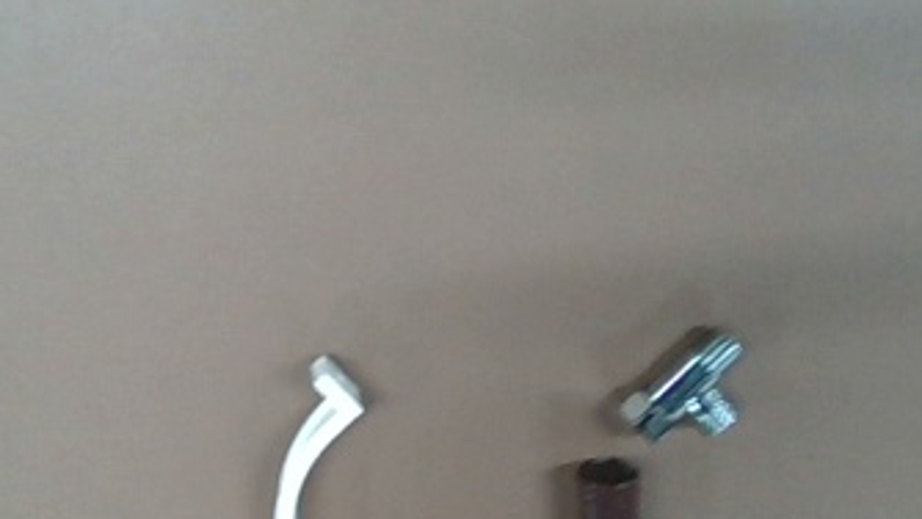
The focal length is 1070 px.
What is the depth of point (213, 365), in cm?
50.2
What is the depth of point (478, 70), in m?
0.455
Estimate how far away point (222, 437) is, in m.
0.514
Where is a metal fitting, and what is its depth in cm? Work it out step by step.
Position in the image: (680, 396)
Edge pixels: (653, 441), (742, 343)
Span in the image = sqrt((742 - 653)**2 + (441 - 343)**2) = 132 px
Actual span ~ 6.0 cm
Distance = focal length * actual span / span in the image = 1070 * 6.0 / 132 = 48.6 cm
